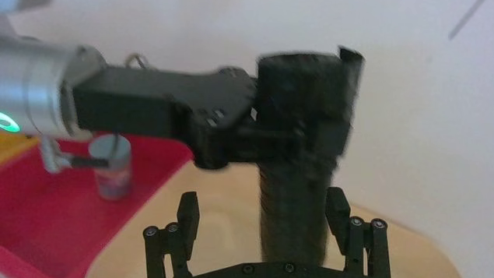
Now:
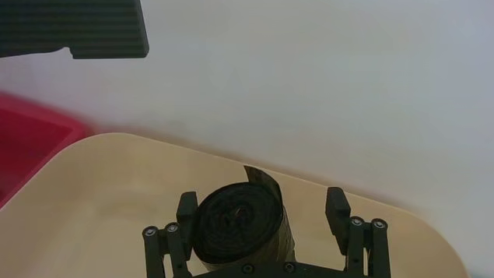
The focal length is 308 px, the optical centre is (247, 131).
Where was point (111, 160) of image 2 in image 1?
[215, 174]
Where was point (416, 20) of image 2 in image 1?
[432, 111]
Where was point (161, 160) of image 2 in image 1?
[250, 179]
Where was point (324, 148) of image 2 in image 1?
[366, 185]
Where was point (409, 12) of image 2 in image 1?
[428, 106]
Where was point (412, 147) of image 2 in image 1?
[427, 191]
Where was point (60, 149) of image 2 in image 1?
[187, 161]
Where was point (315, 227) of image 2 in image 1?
hidden
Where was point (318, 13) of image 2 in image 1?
[374, 99]
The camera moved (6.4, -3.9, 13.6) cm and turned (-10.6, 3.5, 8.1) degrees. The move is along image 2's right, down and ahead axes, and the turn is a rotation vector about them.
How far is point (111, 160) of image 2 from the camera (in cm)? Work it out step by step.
In image 1: (215, 174)
Lens distortion: small
Corrected for the turn = (215, 174) rotated by (10.6, -3.5, -8.1) degrees = (199, 122)
Shift in x = 199 - 111 = 88 px
Pixels from centre = 199 - 247 = -48 px
Depth = (focal length * move right - pixels from centre * move ahead) / shift = (308 * 6.4 - (-48) * 13.6) / 88 = (1971.2 - (-652.8)) / 88 = 2624 / 88 = 29.8 cm
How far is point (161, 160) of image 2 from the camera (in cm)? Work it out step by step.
In image 1: (250, 179)
Lens distortion: small
Corrected for the turn = (250, 179) rotated by (10.6, -3.5, -8.1) degrees = (234, 122)
Shift in x = 234 - 161 = 73 px
Pixels from centre = 234 - 247 = -13 px
Depth = (focal length * move right - pixels from centre * move ahead) / shift = (308 * 6.4 - (-13) * 13.6) / 73 = (1971.2 - (-176.8)) / 73 = 2148 / 73 = 29.4 cm
